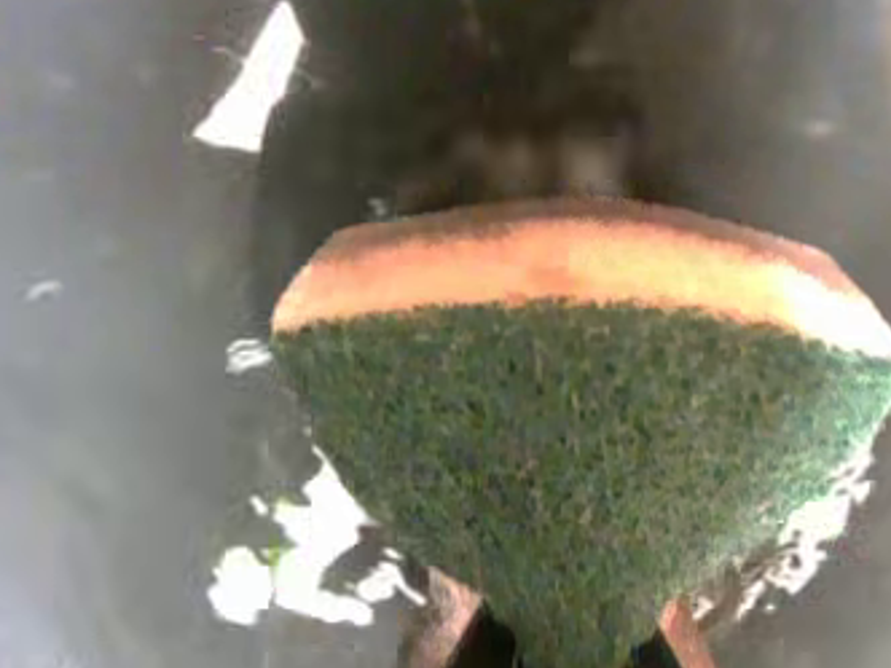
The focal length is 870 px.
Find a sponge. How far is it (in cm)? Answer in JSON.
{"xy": [597, 374], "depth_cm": 7.2}
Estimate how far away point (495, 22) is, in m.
0.10
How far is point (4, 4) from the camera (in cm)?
9.8
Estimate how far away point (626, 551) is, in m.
0.08
